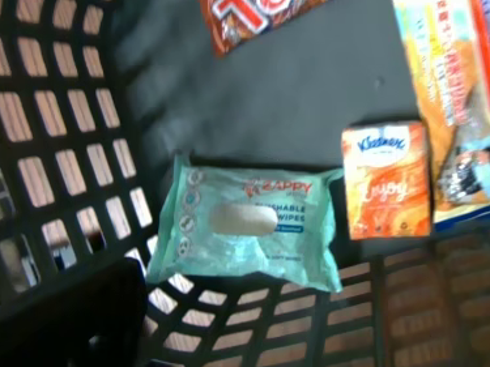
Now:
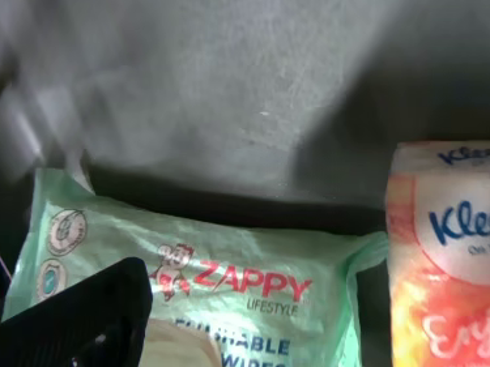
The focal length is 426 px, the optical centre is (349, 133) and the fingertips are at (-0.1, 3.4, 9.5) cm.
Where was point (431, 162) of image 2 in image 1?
[356, 128]
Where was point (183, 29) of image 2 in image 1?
[251, 91]
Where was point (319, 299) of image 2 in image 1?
[316, 191]
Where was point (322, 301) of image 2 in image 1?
[317, 192]
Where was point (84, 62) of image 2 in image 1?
[200, 107]
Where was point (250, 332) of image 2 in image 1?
[288, 204]
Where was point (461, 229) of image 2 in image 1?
[368, 146]
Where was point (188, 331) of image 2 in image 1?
[261, 206]
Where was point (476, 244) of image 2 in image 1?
[373, 151]
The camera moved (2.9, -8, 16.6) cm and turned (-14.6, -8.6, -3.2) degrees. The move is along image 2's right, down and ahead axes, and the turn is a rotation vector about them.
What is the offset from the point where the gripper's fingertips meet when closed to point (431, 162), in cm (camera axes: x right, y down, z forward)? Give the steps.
Same point in image 1: (356, 128)
Lens distortion: small
Without the rotation = (356, 128) rotated by (14.6, 8.6, 3.2) degrees = (426, 18)
Shift in y = 18 - 162 = -144 px
Pixels from centre = 18 - 133 = -115 px
Depth = (focal length · move down - pixels from centre · move ahead) / shift = (426 · (-8) - (-115) · 16.6) / (-144) = (-3408 - (-1909)) / (-144) = -1499 / (-144) = 10.4 cm
Right of the camera = (x - centre x) · depth / focal length = (431 - 349) · 10.4 / 426 = 2.0 cm
Down from the camera = (y - centre y) · depth / focal length = (162 - 133) · 10.4 / 426 = 0.7 cm
Offset = (right, down, depth) - fingertips = (2.0, 0.7, 10.4) - (-0.1, 3.4, 9.5) = (2.1, -2.7, 0.9) cm
Between the fingers? no
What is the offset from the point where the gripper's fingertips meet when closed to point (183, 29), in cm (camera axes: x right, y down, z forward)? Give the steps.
Same point in image 1: (251, 91)
Lens distortion: small
Without the rotation = (251, 91) rotated by (14.6, 8.6, 3.2) degrees = (319, -26)
Shift in x = 319 - 183 = 136 px
Pixels from centre = 319 - 349 = -30 px
Depth = (focal length · move right - pixels from centre · move ahead) / shift = (426 · 2.9 - (-30) · 16.6) / 136 = (1235.4 - (-498)) / 136 = 1733.4 / 136 = 12.7 cm
Right of the camera = (x - centre x) · depth / focal length = (183 - 349) · 12.7 / 426 = -4.9 cm
Down from the camera = (y - centre y) · depth / focal length = (29 - 133) · 12.7 / 426 = -3.1 cm
Offset = (right, down, depth) - fingertips = (-4.9, -3.1, 12.7) - (-0.1, 3.4, 9.5) = (-4.8, -6.5, 3.2) cm
Between the fingers? no
